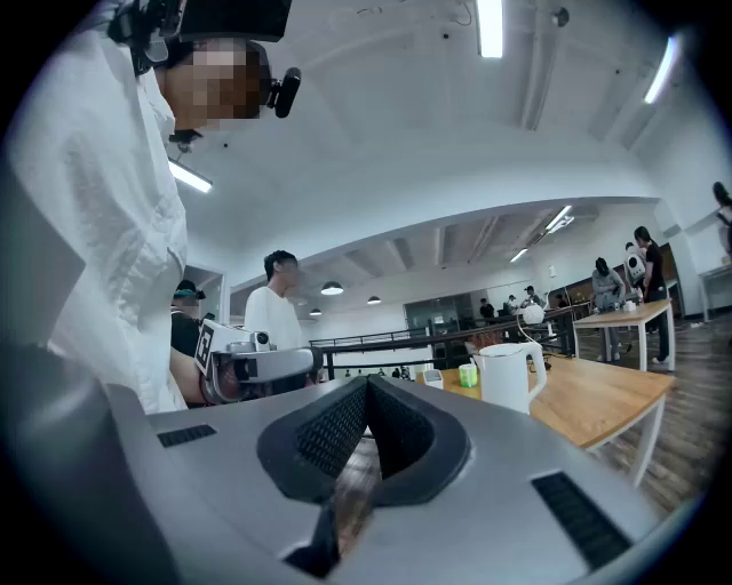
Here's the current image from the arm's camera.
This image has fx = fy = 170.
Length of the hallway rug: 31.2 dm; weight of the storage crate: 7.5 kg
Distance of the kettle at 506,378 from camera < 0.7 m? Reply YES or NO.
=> YES.
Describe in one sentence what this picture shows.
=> A fisheye view over a gripper's black fingertips shows a large indoor room with wooden tables, a white kettle and several people, including one in white close to the camera.
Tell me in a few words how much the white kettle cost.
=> Can't tell from the photo.
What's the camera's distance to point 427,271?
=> Estimated at 6.05 m.
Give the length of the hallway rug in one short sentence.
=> The hallway rug is 31.2 dm long.
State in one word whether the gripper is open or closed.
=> Closed
